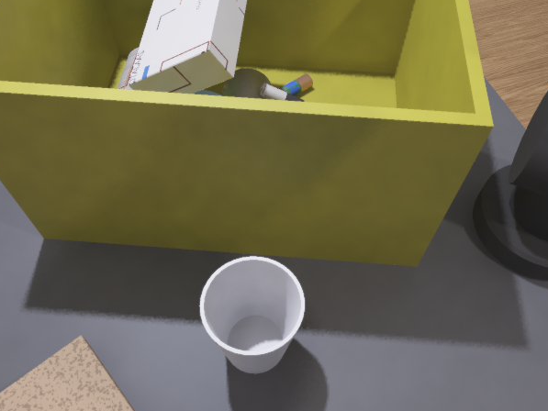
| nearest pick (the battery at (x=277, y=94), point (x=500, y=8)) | The battery at (x=277, y=94) |
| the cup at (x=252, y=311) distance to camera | 0.50 m |
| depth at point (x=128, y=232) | 0.53 m |
